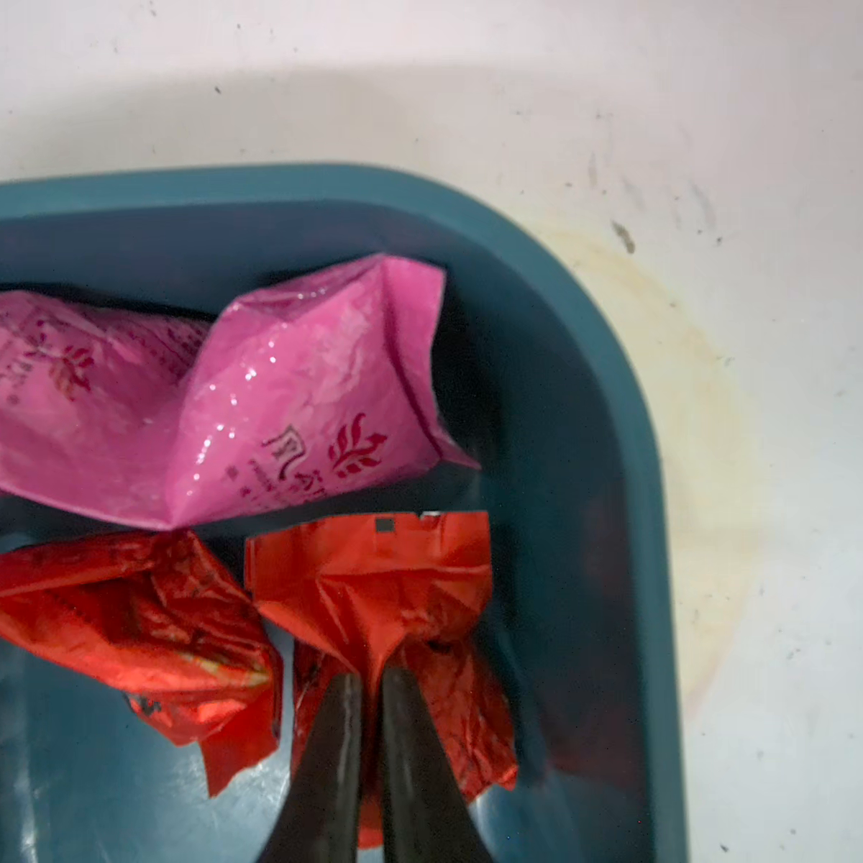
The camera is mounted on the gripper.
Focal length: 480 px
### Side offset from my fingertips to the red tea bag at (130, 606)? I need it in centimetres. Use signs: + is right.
-5.1

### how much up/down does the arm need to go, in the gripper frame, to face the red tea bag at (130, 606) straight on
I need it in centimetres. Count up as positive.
+0.9

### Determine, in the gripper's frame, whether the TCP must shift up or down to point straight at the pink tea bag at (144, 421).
up

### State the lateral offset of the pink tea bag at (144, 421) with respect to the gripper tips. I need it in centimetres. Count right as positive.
-4.3

